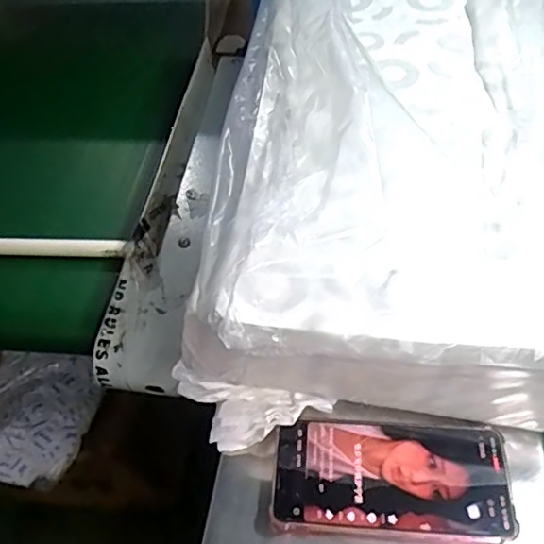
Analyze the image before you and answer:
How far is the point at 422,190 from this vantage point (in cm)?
44.1

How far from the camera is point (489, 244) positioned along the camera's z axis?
16.67 inches

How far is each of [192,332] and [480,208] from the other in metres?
0.23

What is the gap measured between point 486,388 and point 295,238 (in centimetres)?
18.2

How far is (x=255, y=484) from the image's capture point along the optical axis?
0.43 meters

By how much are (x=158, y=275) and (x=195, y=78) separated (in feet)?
1.15

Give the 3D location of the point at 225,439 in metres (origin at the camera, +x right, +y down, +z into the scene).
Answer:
(-0.035, 0.127, 0.445)

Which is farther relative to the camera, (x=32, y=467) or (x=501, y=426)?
(x=32, y=467)

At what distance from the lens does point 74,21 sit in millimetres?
1040

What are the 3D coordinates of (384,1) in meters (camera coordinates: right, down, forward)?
(0.125, -0.301, 0.641)

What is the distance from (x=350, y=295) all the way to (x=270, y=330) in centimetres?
5.8

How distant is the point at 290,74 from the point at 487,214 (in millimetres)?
245

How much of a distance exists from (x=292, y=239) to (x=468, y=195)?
0.16 m

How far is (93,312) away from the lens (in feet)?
2.05

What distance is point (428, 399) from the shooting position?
1.415 feet

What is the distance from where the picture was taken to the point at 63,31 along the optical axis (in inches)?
39.92

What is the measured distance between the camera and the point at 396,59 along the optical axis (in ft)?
1.87

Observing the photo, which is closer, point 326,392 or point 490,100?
point 326,392

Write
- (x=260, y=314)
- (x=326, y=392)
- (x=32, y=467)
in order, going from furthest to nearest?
(x=32, y=467) → (x=326, y=392) → (x=260, y=314)

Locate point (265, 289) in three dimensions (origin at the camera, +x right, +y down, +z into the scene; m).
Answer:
(-0.004, 0.011, 0.365)

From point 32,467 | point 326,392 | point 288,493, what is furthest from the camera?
point 32,467

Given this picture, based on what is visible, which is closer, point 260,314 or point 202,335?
point 260,314

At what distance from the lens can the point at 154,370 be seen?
23.39 inches
